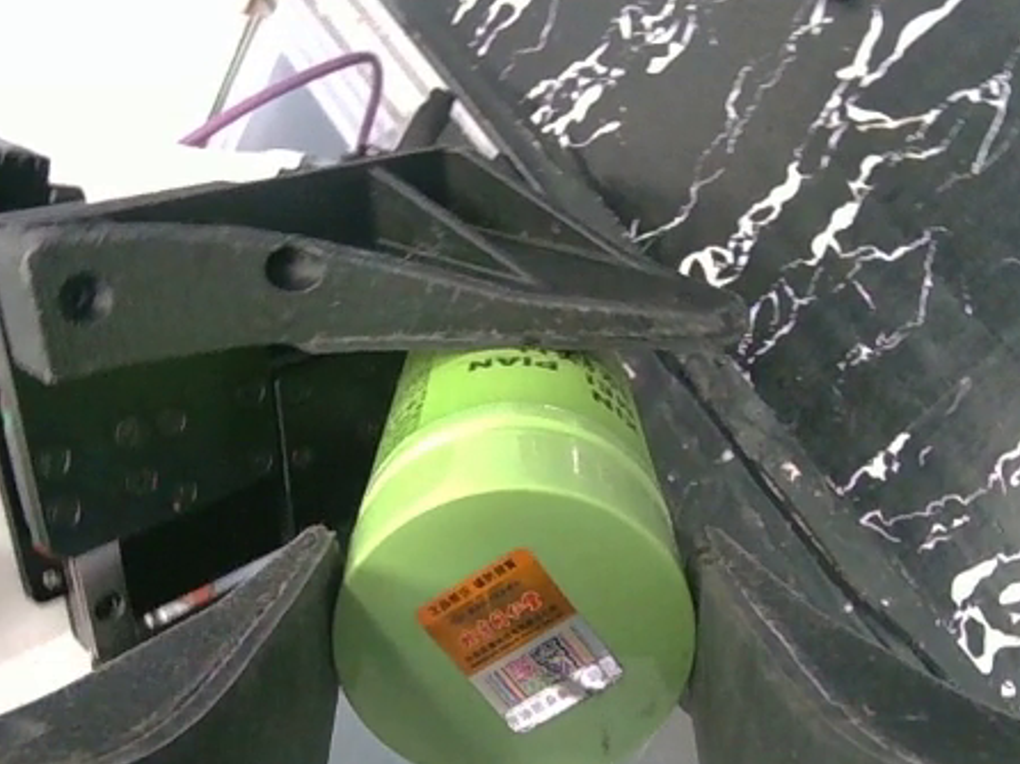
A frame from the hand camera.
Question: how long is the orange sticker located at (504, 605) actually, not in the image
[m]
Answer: 0.018 meters

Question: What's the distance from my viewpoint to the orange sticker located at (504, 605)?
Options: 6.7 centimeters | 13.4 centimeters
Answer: 13.4 centimeters

